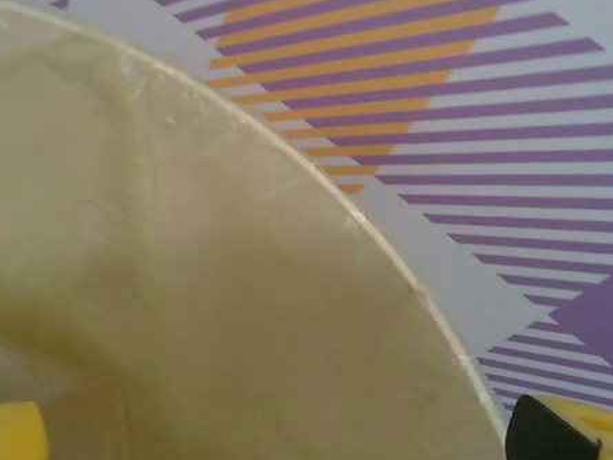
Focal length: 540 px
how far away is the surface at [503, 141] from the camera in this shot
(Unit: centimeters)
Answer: 19.0 centimeters from the camera.
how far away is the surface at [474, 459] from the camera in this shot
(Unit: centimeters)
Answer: 12.3 centimeters from the camera.
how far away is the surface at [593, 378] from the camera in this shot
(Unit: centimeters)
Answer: 22.7 centimeters from the camera.
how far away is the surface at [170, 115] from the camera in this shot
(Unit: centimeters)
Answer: 13.9 centimeters from the camera.
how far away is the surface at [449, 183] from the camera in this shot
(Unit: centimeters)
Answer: 21.0 centimeters from the camera.
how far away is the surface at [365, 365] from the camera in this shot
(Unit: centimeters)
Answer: 14.2 centimeters from the camera.
